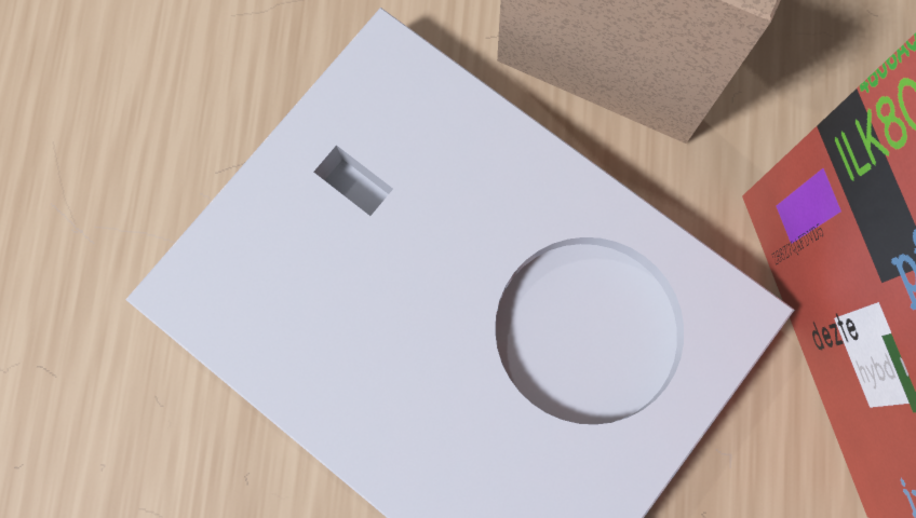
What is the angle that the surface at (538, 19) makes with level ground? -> 90 deg.
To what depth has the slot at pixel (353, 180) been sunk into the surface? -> 13mm.
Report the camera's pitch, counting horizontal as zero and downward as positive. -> 78 deg.
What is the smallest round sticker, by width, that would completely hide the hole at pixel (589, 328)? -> 50mm.
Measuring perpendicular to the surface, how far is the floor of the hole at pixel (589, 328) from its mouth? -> 9mm.
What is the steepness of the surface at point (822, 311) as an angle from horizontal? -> 90 deg.
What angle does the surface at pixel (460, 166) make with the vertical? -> 90 deg.
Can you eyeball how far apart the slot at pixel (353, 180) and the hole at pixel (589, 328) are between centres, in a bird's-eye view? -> 77mm.
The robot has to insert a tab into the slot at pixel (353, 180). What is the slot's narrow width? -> 10mm.
